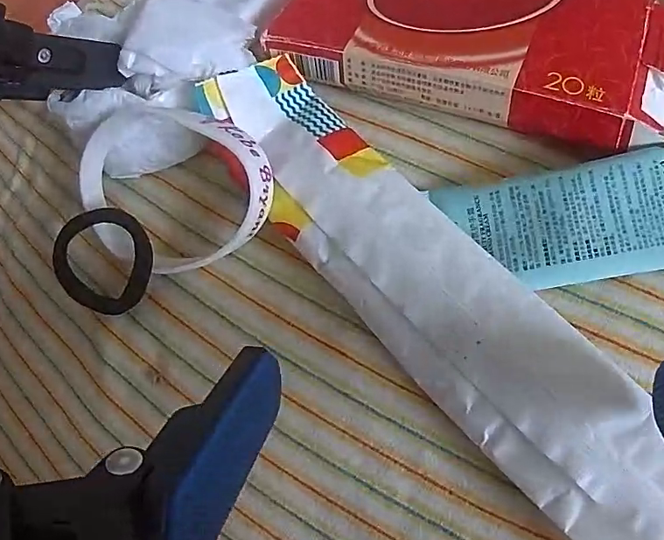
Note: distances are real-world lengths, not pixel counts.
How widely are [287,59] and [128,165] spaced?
2.74 inches

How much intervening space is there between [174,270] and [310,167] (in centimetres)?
5.5

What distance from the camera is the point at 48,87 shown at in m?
0.155

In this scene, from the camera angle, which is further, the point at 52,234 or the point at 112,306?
the point at 52,234

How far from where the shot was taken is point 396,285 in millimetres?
136

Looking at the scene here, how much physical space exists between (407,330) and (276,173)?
62 millimetres

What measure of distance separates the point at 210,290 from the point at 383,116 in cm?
8.2

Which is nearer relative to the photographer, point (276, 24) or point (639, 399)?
point (639, 399)

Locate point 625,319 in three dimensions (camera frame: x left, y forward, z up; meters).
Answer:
(-0.077, 0.128, -0.015)

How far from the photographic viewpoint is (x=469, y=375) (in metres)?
0.123

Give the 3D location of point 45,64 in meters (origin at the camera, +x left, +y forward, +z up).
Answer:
(0.097, 0.148, 0.060)

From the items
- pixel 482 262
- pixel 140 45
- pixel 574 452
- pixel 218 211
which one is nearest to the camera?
pixel 574 452

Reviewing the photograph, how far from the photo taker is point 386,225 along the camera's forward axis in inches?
5.63

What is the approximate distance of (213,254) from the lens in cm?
16.2

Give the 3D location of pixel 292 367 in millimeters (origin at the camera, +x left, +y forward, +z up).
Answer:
(12, 150, -27)

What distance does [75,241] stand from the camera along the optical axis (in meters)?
0.194

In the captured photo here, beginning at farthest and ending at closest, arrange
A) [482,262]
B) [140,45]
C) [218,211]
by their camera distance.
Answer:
[218,211], [140,45], [482,262]

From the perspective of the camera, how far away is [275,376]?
11.4cm

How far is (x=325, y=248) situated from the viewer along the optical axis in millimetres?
149

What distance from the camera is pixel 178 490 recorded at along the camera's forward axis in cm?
7.4

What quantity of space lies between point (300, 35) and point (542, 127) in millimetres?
92

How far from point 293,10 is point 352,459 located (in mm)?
156

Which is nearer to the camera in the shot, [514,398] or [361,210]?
[514,398]
